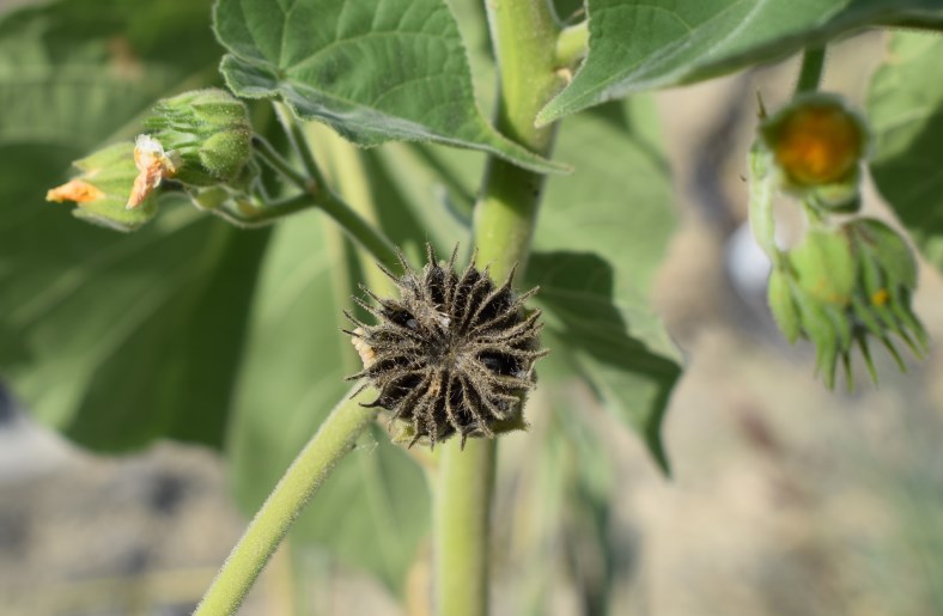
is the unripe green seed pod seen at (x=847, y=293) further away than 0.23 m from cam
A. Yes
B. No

B.

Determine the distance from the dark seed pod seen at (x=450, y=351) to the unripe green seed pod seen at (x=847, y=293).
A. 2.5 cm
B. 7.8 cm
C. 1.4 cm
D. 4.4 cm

D.

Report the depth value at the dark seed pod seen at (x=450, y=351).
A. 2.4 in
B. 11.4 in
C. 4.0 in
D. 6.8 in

D.

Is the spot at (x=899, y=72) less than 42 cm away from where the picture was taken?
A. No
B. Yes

B.

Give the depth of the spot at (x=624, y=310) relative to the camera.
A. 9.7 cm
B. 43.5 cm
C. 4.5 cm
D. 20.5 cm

D.

